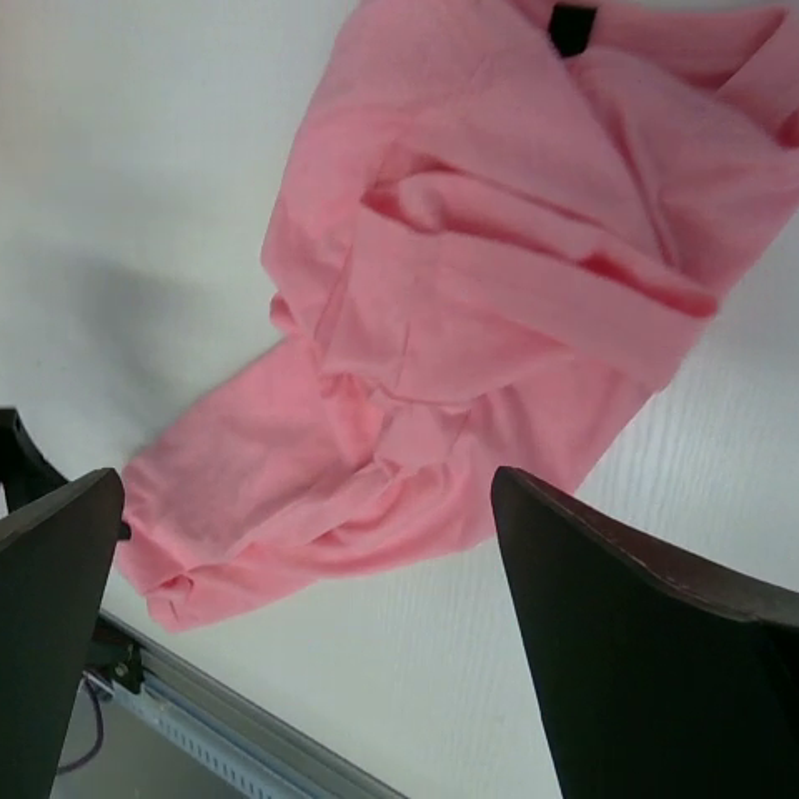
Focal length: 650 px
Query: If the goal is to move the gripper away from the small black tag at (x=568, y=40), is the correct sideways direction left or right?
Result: left
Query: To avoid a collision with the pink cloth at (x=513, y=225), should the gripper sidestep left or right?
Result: left
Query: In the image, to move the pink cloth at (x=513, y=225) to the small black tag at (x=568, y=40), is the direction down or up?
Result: up
